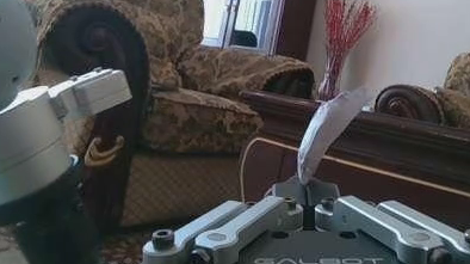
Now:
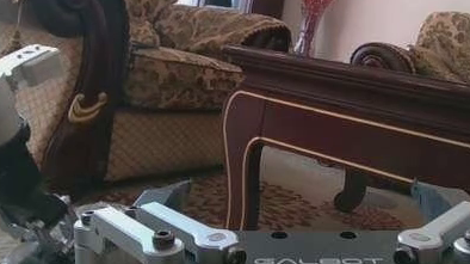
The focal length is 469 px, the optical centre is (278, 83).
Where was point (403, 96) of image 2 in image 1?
[430, 147]
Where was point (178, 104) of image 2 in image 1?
[197, 148]
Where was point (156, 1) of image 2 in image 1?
[180, 42]
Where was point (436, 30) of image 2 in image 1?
[464, 71]
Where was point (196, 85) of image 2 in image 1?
[215, 128]
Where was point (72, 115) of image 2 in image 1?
[88, 159]
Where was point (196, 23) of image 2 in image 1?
[218, 64]
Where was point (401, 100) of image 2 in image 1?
[427, 152]
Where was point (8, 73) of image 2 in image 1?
moved
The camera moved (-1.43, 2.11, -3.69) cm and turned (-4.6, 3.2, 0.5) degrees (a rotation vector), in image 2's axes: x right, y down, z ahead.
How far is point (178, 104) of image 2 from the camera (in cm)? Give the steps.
Same point in image 1: (197, 148)
Lens distortion: small
Without the rotation = (197, 148) rotated by (4.6, -3.2, -0.5) degrees = (171, 111)
Parallax in x = 171 - 178 = -7 px, too small to triangulate
Depth by eye ≈ 151.5 cm
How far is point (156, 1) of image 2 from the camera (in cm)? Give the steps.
Same point in image 1: (180, 42)
Lens distortion: small
Without the rotation = (180, 42) rotated by (4.6, -3.2, -0.5) degrees = (151, 4)
Parallax in x = 151 - 156 = -5 px, too small to triangulate
Depth by eye ≈ 211.1 cm
